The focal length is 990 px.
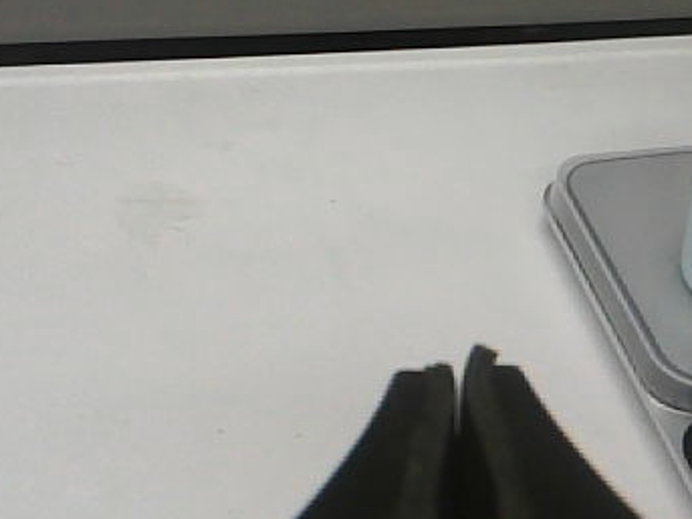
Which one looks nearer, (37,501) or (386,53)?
(37,501)

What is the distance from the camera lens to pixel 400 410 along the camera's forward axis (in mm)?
111

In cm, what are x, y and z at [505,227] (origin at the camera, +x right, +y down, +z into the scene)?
(8.1, -1.6, 49.6)

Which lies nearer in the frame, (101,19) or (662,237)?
(662,237)

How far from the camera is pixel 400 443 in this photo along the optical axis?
0.102 metres

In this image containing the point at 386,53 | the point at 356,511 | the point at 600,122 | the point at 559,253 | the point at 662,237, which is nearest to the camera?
the point at 356,511

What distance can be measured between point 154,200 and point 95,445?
5.62 inches

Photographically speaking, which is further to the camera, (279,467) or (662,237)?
(662,237)

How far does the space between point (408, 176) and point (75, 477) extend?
0.737 feet

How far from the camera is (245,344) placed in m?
0.436

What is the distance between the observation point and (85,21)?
57.3 cm

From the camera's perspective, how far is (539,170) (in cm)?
53.0

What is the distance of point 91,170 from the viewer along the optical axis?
0.515 m

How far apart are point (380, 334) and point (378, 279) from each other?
0.111 ft

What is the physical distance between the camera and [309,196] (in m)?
0.506

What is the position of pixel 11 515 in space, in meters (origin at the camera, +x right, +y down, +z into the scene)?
(-0.118, 0.090, 0.376)

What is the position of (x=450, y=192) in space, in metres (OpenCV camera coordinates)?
(0.055, -0.035, 0.513)

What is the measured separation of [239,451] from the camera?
397 millimetres

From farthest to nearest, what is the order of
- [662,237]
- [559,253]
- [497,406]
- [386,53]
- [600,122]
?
[386,53]
[600,122]
[559,253]
[662,237]
[497,406]

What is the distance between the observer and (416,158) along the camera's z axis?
1.748ft

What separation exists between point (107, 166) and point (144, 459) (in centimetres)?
18.0

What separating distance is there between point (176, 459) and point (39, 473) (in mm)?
49

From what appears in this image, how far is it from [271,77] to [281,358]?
211 mm
